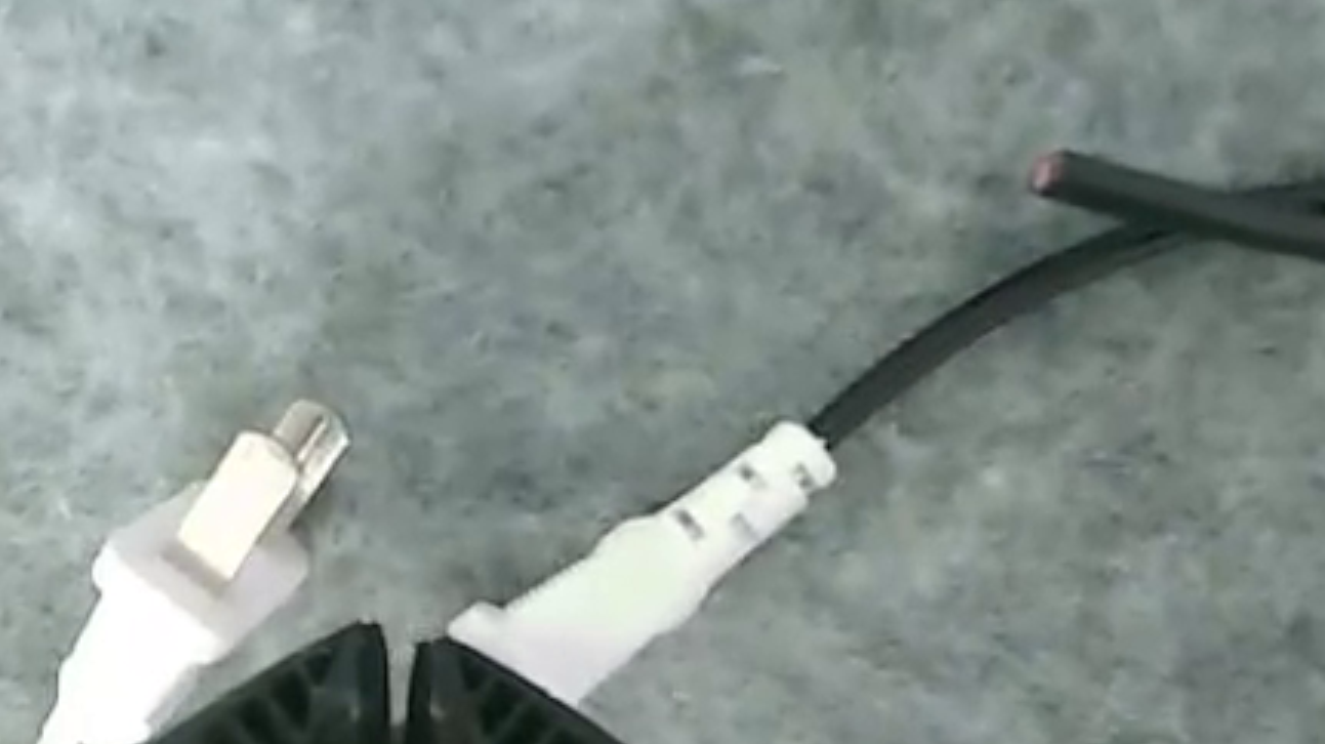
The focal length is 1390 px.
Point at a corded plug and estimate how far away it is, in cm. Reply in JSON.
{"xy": [640, 576], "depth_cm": 12.7}
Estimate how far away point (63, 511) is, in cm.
14.3
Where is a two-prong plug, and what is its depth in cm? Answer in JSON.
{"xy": [179, 582], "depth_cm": 12.7}
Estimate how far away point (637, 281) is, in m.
0.135
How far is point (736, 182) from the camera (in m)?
0.133
